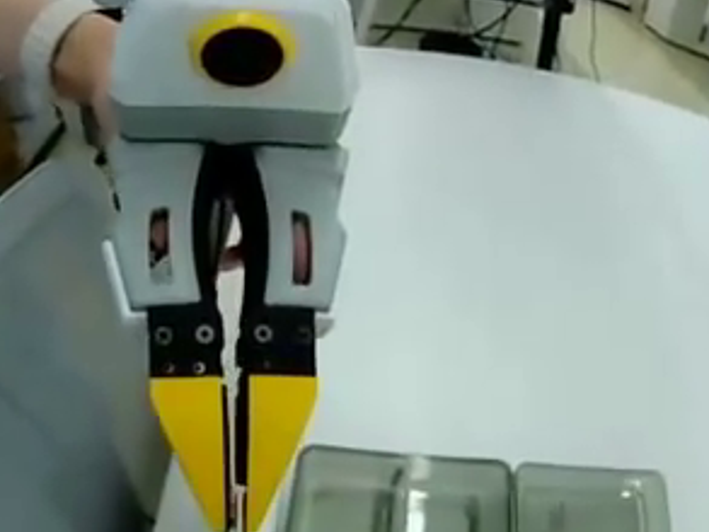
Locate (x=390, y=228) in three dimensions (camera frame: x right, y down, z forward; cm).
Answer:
(3.1, -3.2, 43.5)

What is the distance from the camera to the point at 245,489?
0.133m

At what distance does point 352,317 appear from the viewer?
36.6 cm

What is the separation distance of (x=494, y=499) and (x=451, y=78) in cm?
55.2

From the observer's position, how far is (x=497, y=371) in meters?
0.344

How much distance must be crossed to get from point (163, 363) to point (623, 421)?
1.057ft

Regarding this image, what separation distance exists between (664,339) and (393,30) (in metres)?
2.177

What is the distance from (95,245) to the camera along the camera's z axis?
27.9cm

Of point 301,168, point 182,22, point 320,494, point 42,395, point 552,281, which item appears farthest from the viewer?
point 552,281

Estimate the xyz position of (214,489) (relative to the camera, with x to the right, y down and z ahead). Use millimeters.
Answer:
(-38, 63, 131)

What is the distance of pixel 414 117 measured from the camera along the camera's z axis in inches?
22.44

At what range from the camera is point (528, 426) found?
315 millimetres

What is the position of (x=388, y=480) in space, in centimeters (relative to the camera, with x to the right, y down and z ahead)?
(2.3, 12.3, 28.0)

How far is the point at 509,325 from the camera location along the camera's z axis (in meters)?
0.373

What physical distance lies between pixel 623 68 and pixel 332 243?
335.4 centimetres

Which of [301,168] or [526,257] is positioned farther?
[526,257]

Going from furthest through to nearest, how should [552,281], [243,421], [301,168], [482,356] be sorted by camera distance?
[552,281]
[482,356]
[301,168]
[243,421]

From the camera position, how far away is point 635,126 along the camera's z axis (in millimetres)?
631

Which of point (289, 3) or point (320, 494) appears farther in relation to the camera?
point (320, 494)

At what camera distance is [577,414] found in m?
0.324

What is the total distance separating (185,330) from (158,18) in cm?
8.9

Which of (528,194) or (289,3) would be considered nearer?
(289,3)

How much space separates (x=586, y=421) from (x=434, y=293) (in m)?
0.148
